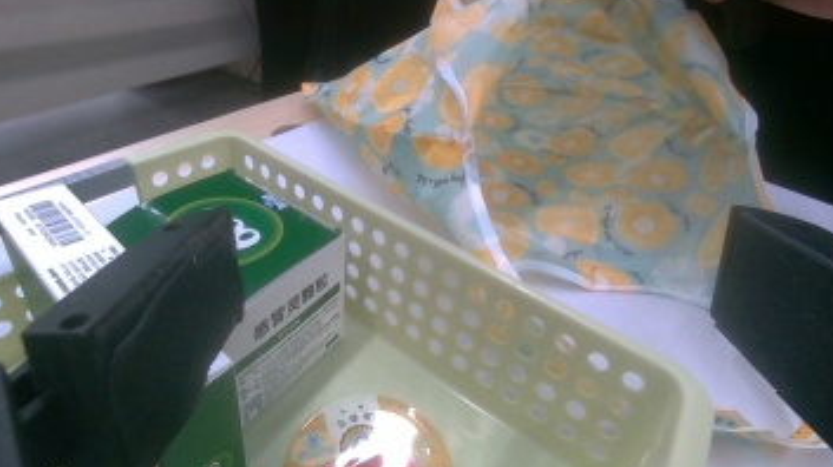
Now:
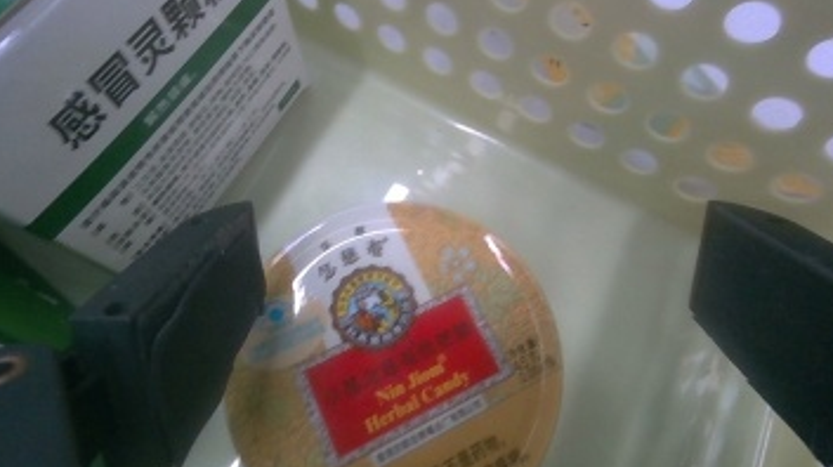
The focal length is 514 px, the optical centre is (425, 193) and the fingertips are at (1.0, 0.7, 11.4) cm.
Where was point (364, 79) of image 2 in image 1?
[373, 338]
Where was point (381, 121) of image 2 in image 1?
[377, 362]
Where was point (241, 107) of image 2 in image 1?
[311, 340]
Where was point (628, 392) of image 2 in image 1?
out of view
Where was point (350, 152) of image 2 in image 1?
[358, 376]
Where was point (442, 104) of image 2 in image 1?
[412, 356]
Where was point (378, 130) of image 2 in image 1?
[375, 367]
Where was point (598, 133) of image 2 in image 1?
[489, 377]
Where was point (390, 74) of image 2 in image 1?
[387, 337]
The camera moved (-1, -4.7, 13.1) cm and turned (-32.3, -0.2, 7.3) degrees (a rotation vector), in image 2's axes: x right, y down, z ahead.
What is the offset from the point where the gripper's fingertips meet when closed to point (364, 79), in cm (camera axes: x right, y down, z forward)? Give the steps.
Match in image 1: (373, 338)
Lens distortion: small
With the camera's turn undone = (373, 338) rotated by (32.3, 0.2, -7.3) degrees = (375, 47)
Parallax in y = 47 - 79 = -32 px
Pixels from centre = 47 - 193 = -146 px
Depth = (focal length * move down - pixels from centre * move ahead) / parallax = (514 * (-4.7) - (-146) * 13.1) / (-32) = (-2415.8 - (-1912.6)) / (-32) = -503.2 / (-32) = 15.7 cm
Right of the camera = (x - centre x) * depth / focal length = (364 - 425) * 15.7 / 514 = -1.9 cm
Down from the camera = (y - centre y) * depth / focal length = (79 - 193) * 15.7 / 514 = -3.5 cm
Offset = (right, down, depth) - fingertips = (-1.9, -3.5, 15.7) - (1.0, 0.7, 11.4) = (-2.9, -4.2, 4.3) cm
Between the fingers? no
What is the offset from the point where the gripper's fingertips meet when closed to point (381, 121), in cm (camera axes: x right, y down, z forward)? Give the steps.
Match in image 1: (377, 362)
Lens distortion: small
With the camera's turn undone = (377, 362) rotated by (32.3, 0.2, -7.3) degrees = (383, 69)
Parallax in y = 69 - 121 = -52 px
Pixels from centre = 69 - 193 = -124 px
Depth = (focal length * move down - pixels from centre * move ahead) / parallax = (514 * (-4.7) - (-124) * 13.1) / (-52) = (-2415.8 - (-1624.4)) / (-52) = -791.4 / (-52) = 15.2 cm
Right of the camera = (x - centre x) * depth / focal length = (381 - 425) * 15.2 / 514 = -1.3 cm
Down from the camera = (y - centre y) * depth / focal length = (121 - 193) * 15.2 / 514 = -2.1 cm
Offset = (right, down, depth) - fingertips = (-1.3, -2.1, 15.2) - (1.0, 0.7, 11.4) = (-2.3, -2.8, 3.8) cm
Between the fingers? no
